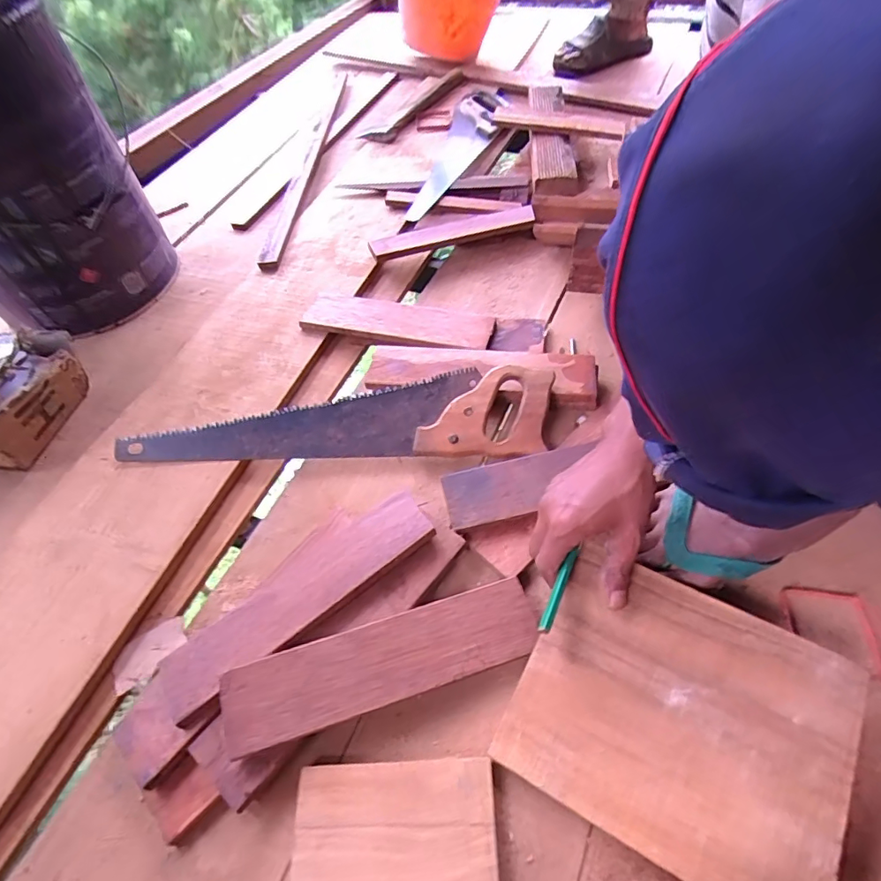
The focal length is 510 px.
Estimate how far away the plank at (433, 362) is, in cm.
61.5
